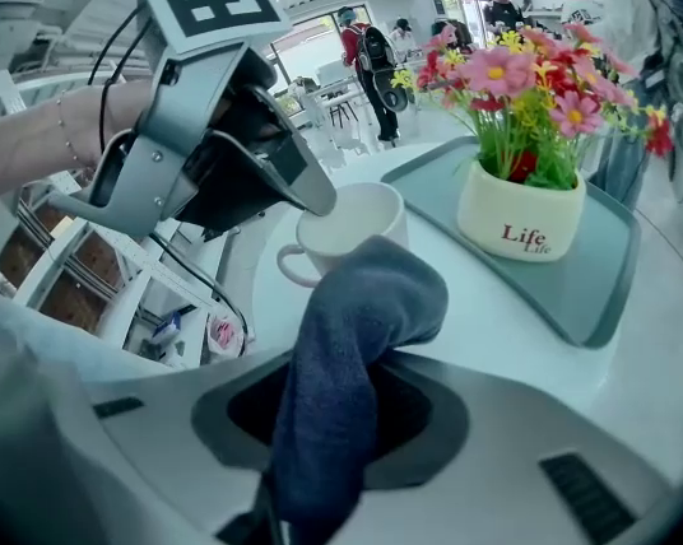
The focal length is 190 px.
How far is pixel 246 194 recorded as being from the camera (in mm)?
111

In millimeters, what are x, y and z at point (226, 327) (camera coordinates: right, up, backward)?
(-661, -336, -998)

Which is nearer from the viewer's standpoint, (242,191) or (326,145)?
(242,191)

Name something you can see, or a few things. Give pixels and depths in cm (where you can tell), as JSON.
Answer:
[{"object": "tray", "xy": [609, 273]}, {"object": "plain cream mug", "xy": [354, 224]}, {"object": "dark blue cloth", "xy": [354, 311], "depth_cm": 8.4}]

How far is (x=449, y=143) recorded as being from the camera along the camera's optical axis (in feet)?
0.948

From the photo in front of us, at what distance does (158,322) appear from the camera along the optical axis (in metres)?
1.060

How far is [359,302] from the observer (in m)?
0.087

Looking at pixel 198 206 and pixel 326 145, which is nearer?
pixel 198 206

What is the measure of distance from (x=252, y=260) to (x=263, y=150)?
146.3cm

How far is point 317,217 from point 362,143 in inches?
97.73

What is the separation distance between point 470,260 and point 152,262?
4.136ft

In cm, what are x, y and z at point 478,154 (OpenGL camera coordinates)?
(12.9, 10.4, -13.8)

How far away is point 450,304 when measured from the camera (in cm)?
16.3

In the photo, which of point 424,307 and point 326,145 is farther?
point 326,145

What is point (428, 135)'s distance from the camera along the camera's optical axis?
1.638 metres

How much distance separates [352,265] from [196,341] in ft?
3.914

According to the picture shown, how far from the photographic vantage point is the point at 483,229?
153 mm

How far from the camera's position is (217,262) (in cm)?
126.3
